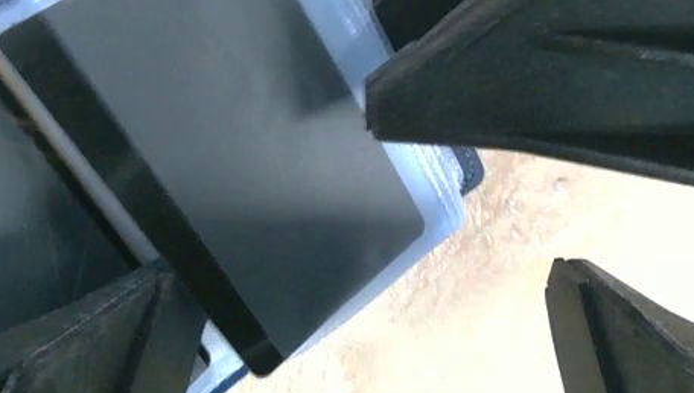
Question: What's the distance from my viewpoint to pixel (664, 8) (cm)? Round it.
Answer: Maybe 10 centimetres.

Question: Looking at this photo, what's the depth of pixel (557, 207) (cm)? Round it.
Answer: Approximately 21 centimetres.

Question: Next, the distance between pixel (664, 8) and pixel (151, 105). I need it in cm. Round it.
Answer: Around 10 centimetres, point to point.

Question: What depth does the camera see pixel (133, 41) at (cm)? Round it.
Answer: Roughly 13 centimetres.

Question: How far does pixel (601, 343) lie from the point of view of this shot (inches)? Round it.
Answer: It's about 4 inches away.

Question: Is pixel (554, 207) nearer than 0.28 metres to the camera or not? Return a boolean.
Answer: true

